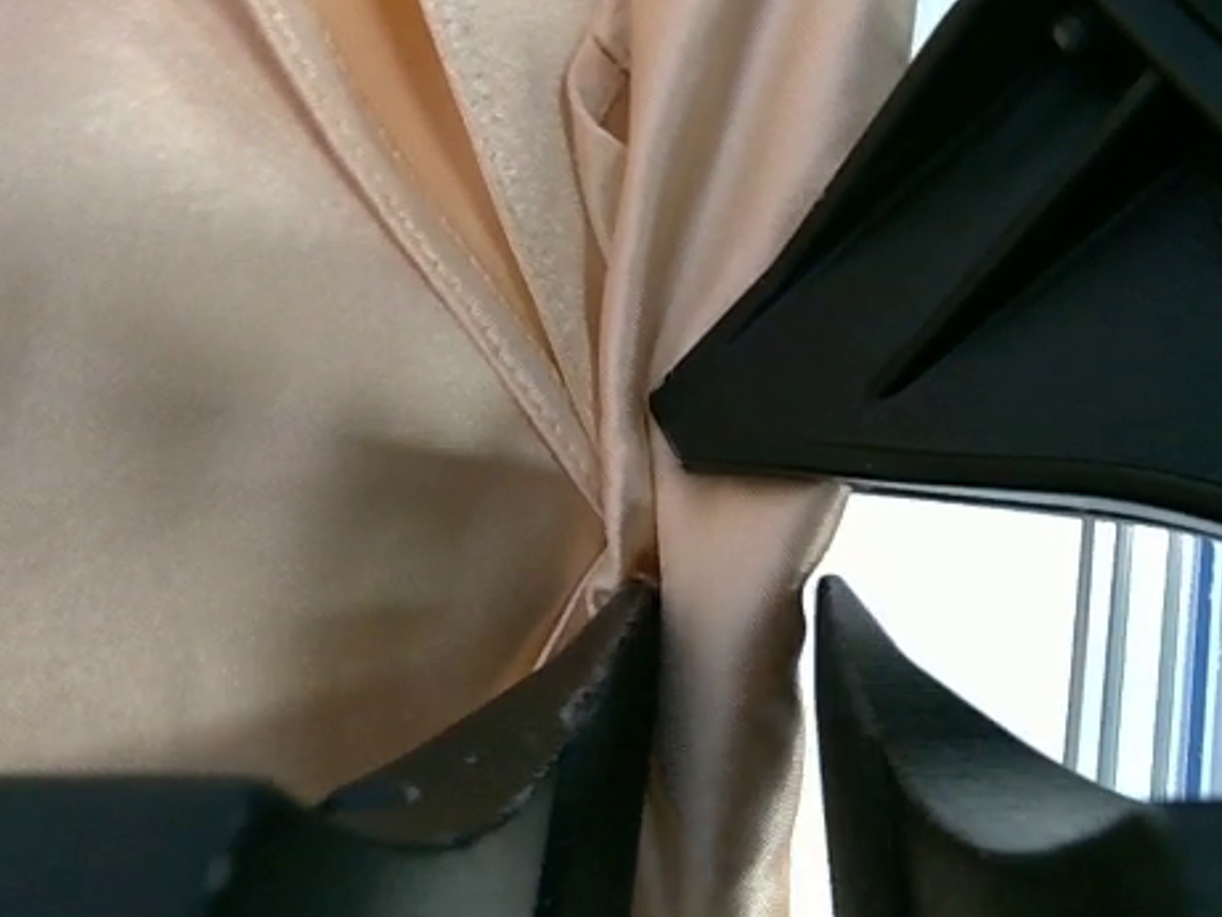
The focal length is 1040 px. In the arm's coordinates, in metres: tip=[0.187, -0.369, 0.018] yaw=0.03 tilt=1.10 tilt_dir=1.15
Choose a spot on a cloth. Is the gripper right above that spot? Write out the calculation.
Cloth: pixel (322, 168)
Spot straight below the gripper: (721, 600)
Offset right in the picture ~ -0.053 m
Offset up in the picture ~ 0.055 m
Picture right, in the arm's axes = (cos(yaw), sin(yaw)) = (cos(0.03), sin(0.03)) = (1.000, 0.030)
Picture up, in the arm's axes = (-sin(yaw), cos(yaw)) = (-0.030, 1.000)
Move = offset right * picture right + offset up * picture up = -0.053 * (1.000, 0.030) + 0.055 * (-0.030, 1.000) = (-0.055, 0.053) m
Goal = tip + move = (0.187, -0.369) + (-0.055, 0.053) = (0.132, -0.316) m
Distance to move = sqrt((-0.055)**2 + 0.053**2) = 0.076 m
Lined up (within 0.02 m)? 0.076 >= 0.02, so no
